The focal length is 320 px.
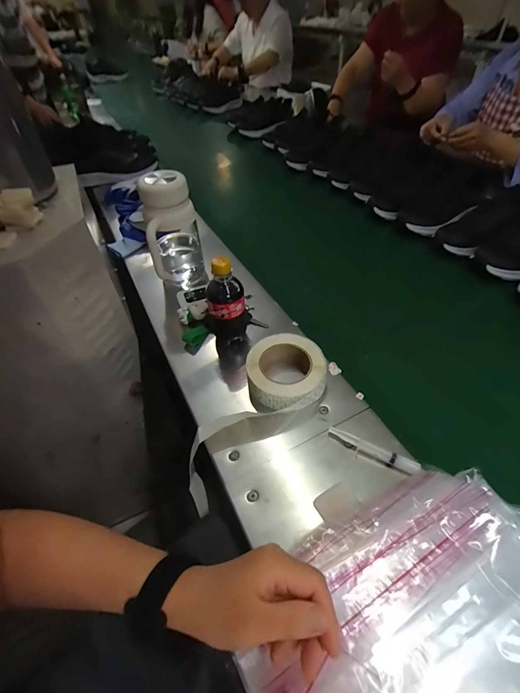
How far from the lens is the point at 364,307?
0.733 m

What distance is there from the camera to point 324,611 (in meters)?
0.224

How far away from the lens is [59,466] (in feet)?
2.625

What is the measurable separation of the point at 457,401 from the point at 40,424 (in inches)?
30.36

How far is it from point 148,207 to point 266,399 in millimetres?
401

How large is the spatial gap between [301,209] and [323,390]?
0.660 m

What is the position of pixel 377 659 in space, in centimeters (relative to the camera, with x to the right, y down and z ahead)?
(9.6, 25.7, 26.6)

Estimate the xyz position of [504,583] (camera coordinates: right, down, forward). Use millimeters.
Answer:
(220, 214, 292)

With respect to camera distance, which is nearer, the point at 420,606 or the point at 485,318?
the point at 420,606

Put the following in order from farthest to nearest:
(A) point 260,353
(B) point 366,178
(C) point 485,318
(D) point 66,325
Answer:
(B) point 366,178, (C) point 485,318, (D) point 66,325, (A) point 260,353

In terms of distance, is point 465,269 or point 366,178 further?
point 366,178

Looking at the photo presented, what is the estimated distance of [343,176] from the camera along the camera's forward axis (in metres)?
1.010

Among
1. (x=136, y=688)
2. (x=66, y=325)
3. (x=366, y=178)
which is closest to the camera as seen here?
(x=136, y=688)

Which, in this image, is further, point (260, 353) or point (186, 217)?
point (186, 217)

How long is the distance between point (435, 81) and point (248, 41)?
1075mm

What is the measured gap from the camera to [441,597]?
11.40 inches

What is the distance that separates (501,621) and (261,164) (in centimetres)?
138.0

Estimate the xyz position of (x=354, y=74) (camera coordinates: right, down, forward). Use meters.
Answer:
(0.385, -1.110, 1.320)

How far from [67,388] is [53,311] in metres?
0.163

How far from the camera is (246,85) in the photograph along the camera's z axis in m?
1.742

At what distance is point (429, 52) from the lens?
1211mm

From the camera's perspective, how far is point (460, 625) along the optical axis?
27.4 centimetres

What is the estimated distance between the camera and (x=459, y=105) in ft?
3.677
